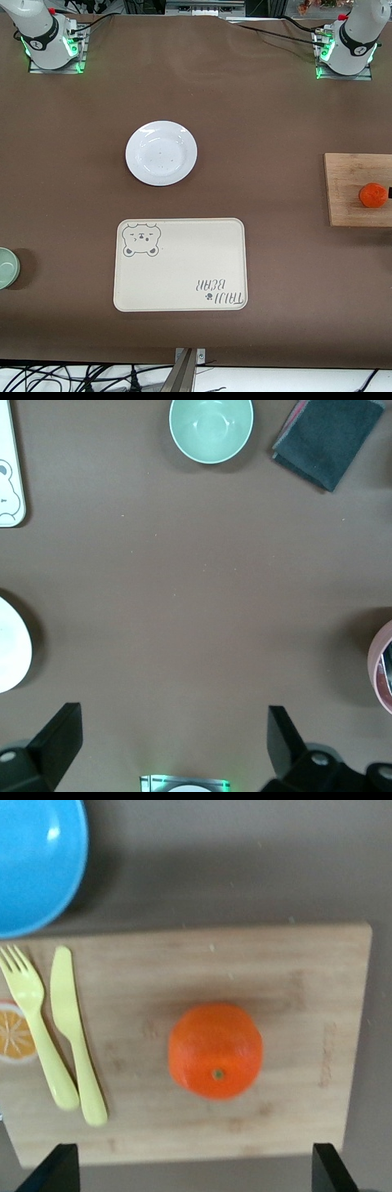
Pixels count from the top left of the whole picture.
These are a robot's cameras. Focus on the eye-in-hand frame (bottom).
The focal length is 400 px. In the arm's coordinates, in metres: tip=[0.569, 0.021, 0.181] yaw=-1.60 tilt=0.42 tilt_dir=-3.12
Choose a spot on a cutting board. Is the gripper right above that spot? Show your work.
Cutting board: pixel (299, 968)
Spot straight below the gripper: (202, 976)
Gap right in the image ~ 0.077 m
Gap up in the image ~ 0.004 m
Image right, in the arm's axes = (cos(yaw), sin(yaw)) = (cos(-1.60), sin(-1.60)) = (-0.029, -1.000)
Image up, in the arm's axes = (-sin(yaw), cos(yaw)) = (1.000, -0.029)
Move = gap right * image right + gap up * image up = 0.077 * (-0.029, -1.000) + 0.004 * (1.000, -0.029) = (0.002, -0.077) m
Target = tip + move = (0.569, 0.021) + (0.002, -0.077) = (0.571, -0.056) m
Length of the move = sqrt(0.002**2 + (-0.077)**2) = 0.077 m
Lined up (within 0.02 m)? 0.077 >= 0.02, so no
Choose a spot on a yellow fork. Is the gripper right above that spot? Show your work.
Yellow fork: pixel (36, 1023)
Spot straight below the gripper: (202, 976)
Gap right in the image ~ -0.136 m
Gap up in the image ~ -0.033 m
Image right, in the arm's axes = (cos(yaw), sin(yaw)) = (cos(-1.60), sin(-1.60)) = (-0.029, -1.000)
Image up, in the arm's axes = (-sin(yaw), cos(yaw)) = (1.000, -0.029)
Move = gap right * image right + gap up * image up = -0.136 * (-0.029, -1.000) + (-0.033) * (1.000, -0.029) = (-0.029, 0.137) m
Target = tip + move = (0.569, 0.021) + (-0.029, 0.137) = (0.540, 0.158) m
Length of the move = sqrt((-0.029)**2 + 0.137**2) = 0.140 m
Lined up (within 0.02 m)? 0.140 >= 0.02, so no
